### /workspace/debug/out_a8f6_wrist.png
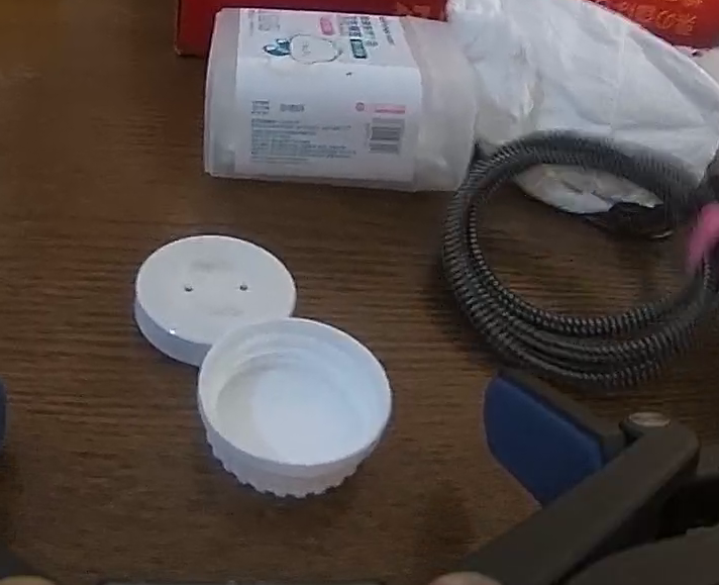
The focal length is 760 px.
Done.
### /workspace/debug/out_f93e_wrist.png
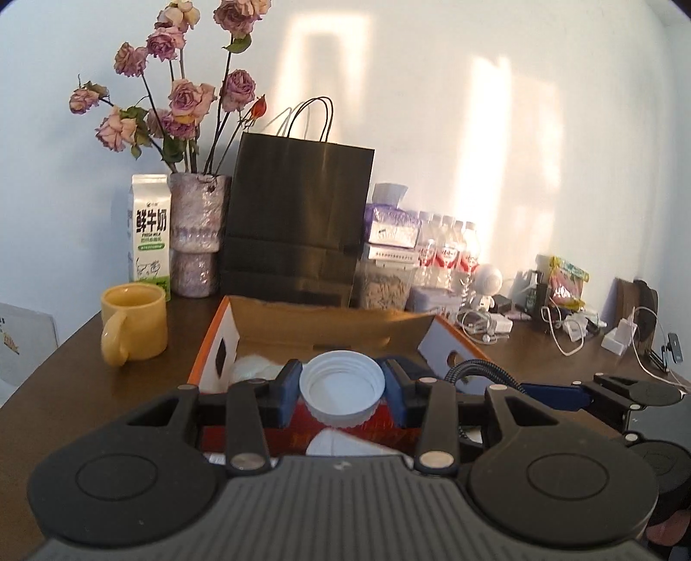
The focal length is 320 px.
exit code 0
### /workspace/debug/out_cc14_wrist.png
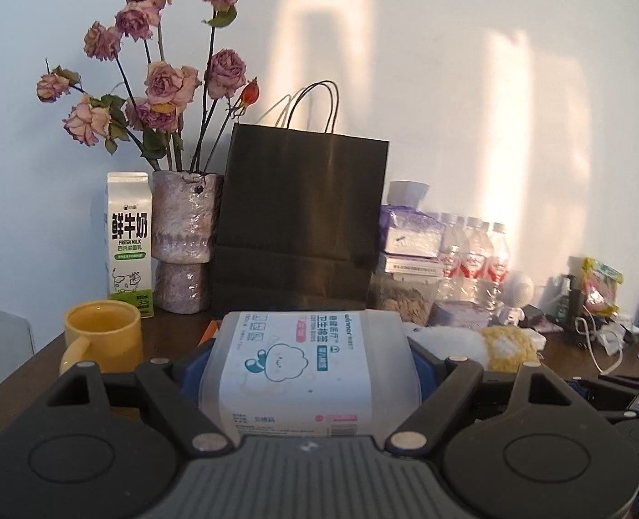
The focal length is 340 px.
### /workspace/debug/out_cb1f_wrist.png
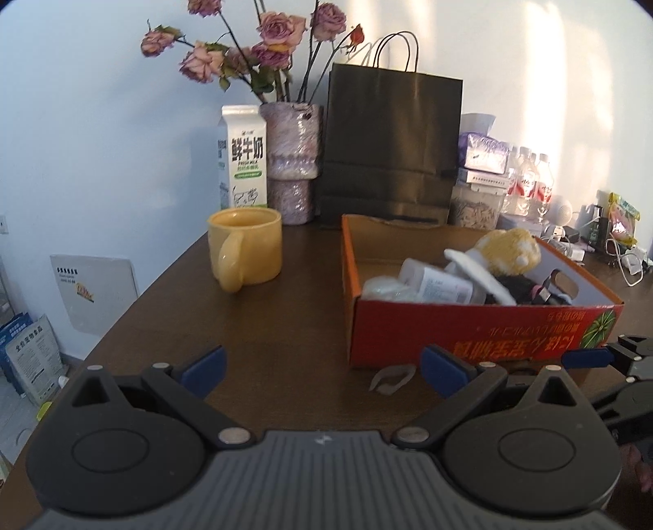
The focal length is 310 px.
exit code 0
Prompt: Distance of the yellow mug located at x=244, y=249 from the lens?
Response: It's roughly 0.341 m from the lens.

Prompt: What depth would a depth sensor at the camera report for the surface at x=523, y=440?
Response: Approximately 0.049 m.

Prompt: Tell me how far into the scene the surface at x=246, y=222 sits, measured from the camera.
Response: Maybe 0.412 m.

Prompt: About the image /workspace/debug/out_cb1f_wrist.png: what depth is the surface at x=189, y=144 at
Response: Roughly 0.635 m from the viewpoint.

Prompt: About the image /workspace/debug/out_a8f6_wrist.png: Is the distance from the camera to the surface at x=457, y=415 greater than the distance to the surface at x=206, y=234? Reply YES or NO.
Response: NO

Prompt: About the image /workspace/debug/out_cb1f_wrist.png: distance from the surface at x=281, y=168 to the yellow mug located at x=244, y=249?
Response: Straight line: 0.255 m.

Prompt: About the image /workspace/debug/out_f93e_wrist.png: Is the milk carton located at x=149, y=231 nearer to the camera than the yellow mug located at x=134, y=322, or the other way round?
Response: I'd say the yellow mug.

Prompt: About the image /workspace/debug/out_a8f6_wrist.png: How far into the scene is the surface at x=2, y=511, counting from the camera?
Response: Maybe 0.139 m.

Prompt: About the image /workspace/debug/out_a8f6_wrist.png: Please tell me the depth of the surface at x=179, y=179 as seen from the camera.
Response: The depth is 0.234 m.

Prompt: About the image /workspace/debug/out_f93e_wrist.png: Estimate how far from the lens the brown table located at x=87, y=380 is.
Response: Approximately 0.284 m.

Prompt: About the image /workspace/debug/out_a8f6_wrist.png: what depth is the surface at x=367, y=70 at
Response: Depth: 0.219 m.

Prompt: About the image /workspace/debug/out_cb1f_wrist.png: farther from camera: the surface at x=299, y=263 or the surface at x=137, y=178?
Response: That's the surface at x=137, y=178.

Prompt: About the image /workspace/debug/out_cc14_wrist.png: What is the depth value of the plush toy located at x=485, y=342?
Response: Looks like 0.199 m.

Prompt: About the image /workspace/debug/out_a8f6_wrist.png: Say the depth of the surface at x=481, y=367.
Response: The depth is 0.198 m.

